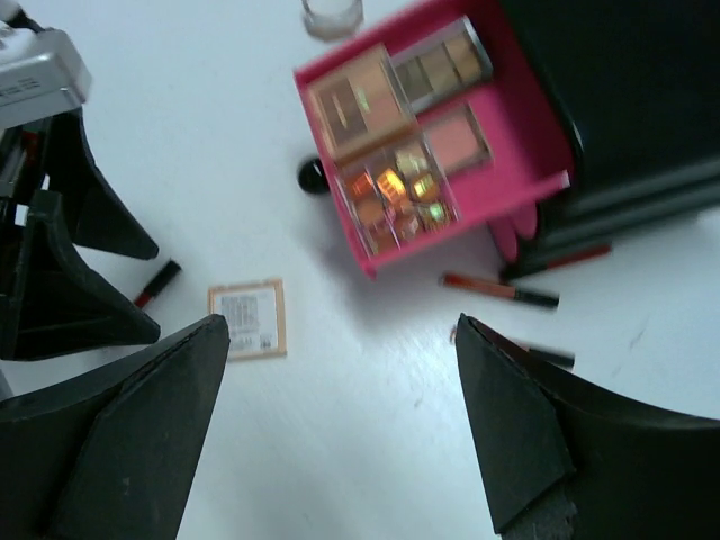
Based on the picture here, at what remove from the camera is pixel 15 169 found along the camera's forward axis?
217 millimetres

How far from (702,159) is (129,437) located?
1.000 ft

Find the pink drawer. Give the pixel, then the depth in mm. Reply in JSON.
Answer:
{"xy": [518, 174], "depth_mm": 291}

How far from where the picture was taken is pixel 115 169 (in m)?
0.469

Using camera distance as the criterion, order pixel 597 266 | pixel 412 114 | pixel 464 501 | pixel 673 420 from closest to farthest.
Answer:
pixel 673 420, pixel 412 114, pixel 464 501, pixel 597 266

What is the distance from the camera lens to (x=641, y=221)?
34.4 cm

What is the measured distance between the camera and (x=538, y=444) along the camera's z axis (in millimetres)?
83

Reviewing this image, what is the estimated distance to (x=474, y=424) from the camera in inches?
5.08

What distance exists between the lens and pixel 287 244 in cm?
42.9

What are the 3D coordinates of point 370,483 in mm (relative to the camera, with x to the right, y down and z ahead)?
(9, 171, 362)

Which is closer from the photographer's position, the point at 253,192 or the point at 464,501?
the point at 464,501

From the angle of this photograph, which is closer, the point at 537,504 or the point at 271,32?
the point at 537,504

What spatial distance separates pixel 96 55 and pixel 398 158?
0.441m

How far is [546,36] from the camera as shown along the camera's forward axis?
257 millimetres

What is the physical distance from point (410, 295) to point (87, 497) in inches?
13.62

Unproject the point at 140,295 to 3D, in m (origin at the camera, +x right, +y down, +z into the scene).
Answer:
(-0.209, 0.018, 0.415)

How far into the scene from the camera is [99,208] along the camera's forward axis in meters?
0.309

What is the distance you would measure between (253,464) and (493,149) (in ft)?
1.033
